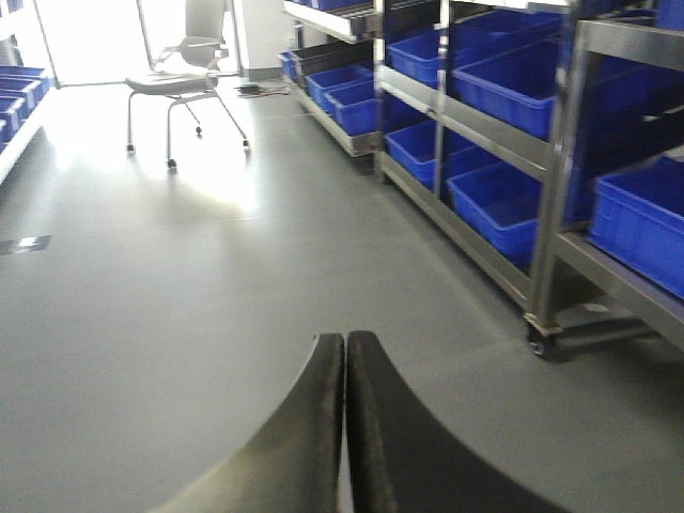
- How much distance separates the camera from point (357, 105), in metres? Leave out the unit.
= 2.62
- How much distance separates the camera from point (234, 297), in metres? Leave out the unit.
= 1.81
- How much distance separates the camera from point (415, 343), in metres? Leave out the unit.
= 1.56
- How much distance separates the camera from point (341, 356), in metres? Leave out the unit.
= 0.10
